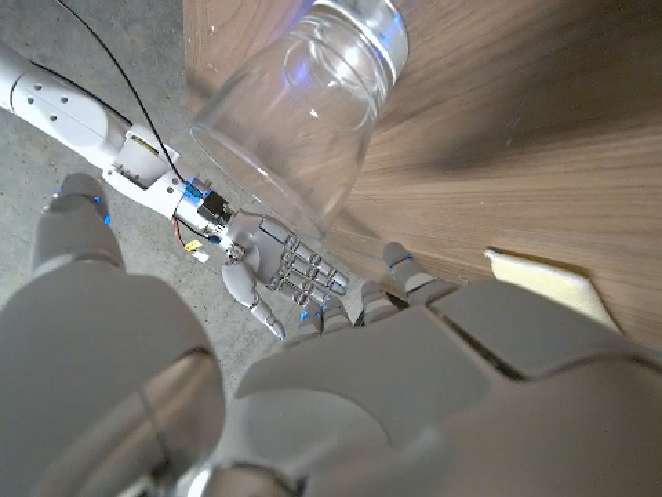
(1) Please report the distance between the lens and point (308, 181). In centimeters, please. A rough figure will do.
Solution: Point (308, 181) sits about 15 centimeters away.
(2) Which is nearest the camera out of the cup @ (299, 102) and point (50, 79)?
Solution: the cup @ (299, 102)
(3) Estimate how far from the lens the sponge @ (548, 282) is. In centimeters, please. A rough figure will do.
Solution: Roughly 28 centimeters from the viewpoint.
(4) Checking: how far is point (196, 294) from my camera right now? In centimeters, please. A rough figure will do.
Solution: It's about 87 centimeters away.
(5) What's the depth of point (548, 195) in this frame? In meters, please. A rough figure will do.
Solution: Roughly 0.22 meters from the viewpoint.
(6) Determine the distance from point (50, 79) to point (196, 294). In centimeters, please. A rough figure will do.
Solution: About 64 centimeters, straight-line.
